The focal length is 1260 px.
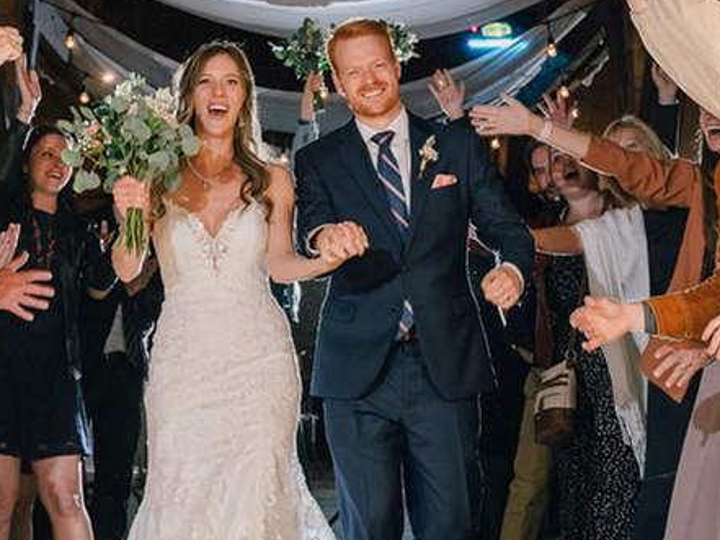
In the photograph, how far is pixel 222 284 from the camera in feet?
11.3

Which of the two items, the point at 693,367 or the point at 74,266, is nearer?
the point at 693,367

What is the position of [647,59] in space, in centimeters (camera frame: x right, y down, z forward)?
(176, -130, 780)

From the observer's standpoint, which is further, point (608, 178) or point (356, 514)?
point (608, 178)

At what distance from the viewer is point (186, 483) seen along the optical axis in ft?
10.8

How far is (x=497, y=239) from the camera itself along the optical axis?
360 centimetres

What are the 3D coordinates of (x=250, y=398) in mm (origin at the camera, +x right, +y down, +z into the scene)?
(-291, 343, 3350)

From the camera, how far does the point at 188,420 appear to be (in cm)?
333

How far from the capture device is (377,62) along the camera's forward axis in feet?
12.2

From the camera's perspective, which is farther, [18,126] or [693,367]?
[18,126]

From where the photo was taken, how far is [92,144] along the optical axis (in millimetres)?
3433

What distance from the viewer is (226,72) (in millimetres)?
3592

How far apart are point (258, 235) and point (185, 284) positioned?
0.80 feet

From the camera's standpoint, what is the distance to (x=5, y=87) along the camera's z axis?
713 centimetres

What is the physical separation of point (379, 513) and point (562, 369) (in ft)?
3.95

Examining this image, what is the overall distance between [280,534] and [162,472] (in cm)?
35

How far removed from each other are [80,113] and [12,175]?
2.65ft

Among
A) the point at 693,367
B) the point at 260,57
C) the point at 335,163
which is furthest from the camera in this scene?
the point at 260,57

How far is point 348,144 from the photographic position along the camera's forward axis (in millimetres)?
3697

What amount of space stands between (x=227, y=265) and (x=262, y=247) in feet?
0.39

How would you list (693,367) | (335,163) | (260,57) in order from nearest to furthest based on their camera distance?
(693,367) → (335,163) → (260,57)

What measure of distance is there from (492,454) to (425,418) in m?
1.99

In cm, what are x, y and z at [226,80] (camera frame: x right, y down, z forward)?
(-38, -54, 359)
